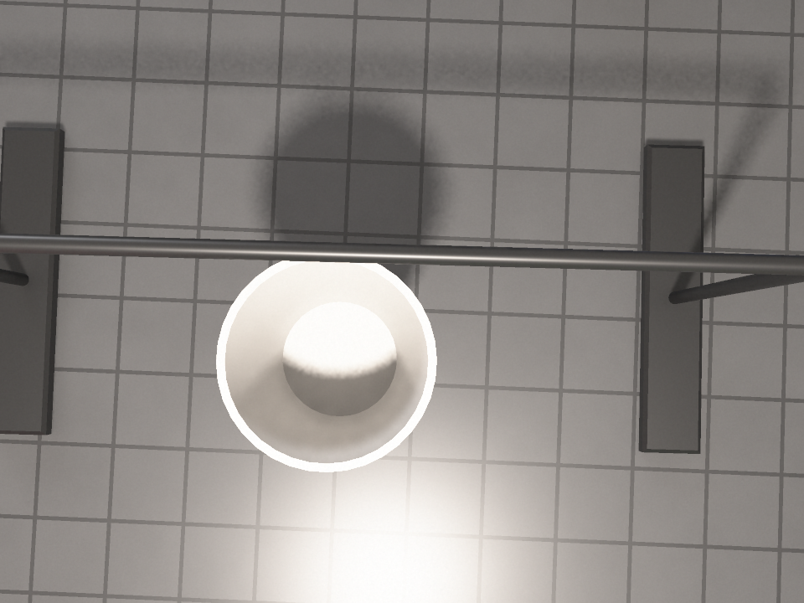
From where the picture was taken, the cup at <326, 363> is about 42cm away.
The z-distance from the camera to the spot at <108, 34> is 54cm.
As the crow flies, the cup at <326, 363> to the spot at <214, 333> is 13cm.
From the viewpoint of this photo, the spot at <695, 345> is 52cm away.
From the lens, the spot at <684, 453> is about 52cm away.
